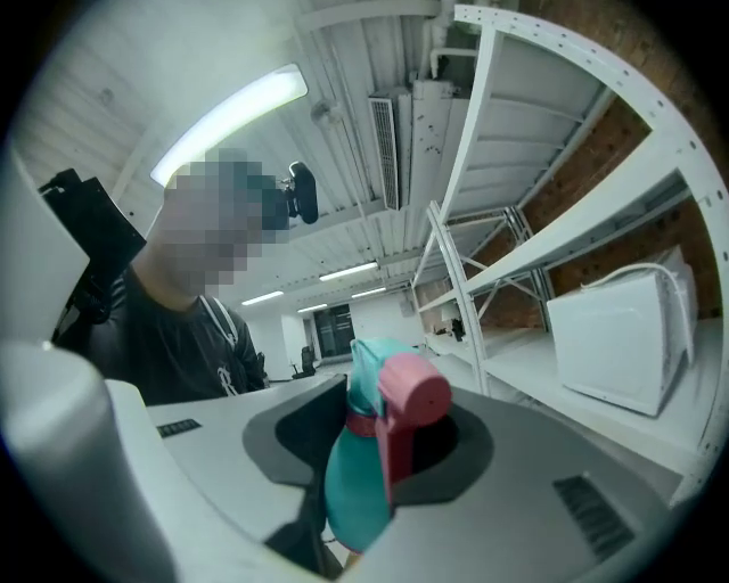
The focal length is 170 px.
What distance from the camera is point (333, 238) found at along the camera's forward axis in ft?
9.528

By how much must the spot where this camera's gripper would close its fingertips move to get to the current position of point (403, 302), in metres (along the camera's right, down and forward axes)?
(1.307, 0.284, 6.118)

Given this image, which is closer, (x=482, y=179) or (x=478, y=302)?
(x=482, y=179)

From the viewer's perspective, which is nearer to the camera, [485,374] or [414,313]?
[485,374]

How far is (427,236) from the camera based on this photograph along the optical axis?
3.574m

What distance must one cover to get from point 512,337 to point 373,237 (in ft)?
8.953

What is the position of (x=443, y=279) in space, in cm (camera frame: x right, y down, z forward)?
(141.9, -25.8, 308.3)

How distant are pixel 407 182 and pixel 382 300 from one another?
193.34 inches

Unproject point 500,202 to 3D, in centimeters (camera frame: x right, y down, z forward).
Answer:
(83.3, -57.6, 85.1)

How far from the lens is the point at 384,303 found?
627.6 centimetres

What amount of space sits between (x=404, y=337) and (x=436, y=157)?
5629 millimetres

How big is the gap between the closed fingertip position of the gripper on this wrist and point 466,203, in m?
1.069

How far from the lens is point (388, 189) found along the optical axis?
5.453 feet

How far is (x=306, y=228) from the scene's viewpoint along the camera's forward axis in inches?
89.08

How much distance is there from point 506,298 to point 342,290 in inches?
194.58

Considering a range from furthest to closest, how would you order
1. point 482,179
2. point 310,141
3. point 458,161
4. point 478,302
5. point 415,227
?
point 415,227 → point 478,302 → point 310,141 → point 482,179 → point 458,161

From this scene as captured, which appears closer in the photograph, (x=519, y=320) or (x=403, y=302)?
(x=519, y=320)

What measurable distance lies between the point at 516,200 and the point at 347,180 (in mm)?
1643

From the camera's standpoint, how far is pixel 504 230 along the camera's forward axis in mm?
1168

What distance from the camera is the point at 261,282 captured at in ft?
13.081

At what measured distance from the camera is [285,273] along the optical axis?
3854 mm

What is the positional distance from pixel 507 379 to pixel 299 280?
4763mm

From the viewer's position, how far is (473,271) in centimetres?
203.7

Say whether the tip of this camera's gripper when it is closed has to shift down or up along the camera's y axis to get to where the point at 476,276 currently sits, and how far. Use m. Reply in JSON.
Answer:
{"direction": "up", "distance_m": 0.130}

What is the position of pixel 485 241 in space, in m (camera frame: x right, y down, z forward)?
(1.104, -0.483, 1.400)

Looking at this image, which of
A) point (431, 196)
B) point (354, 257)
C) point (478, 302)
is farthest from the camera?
point (354, 257)

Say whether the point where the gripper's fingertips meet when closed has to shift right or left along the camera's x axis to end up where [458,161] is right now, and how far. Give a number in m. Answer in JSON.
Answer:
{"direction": "right", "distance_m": 0.364}
